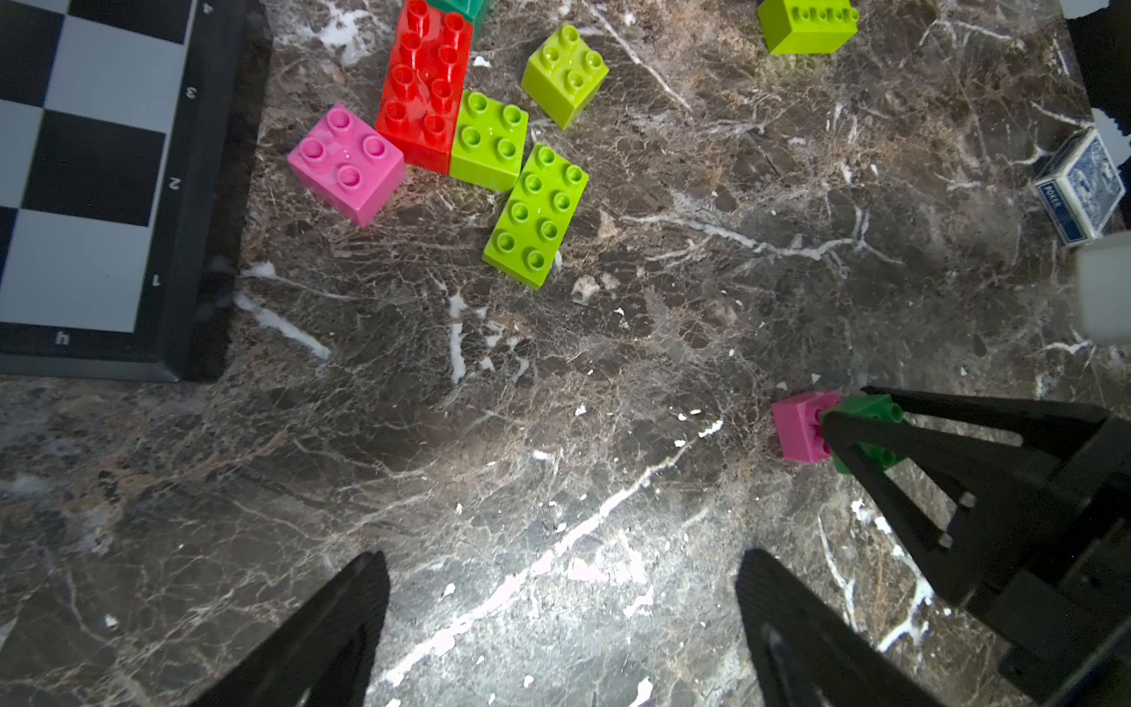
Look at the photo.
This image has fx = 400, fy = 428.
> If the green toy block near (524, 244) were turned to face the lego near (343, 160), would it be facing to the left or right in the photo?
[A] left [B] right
A
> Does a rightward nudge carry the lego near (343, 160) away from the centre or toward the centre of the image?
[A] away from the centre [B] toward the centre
B
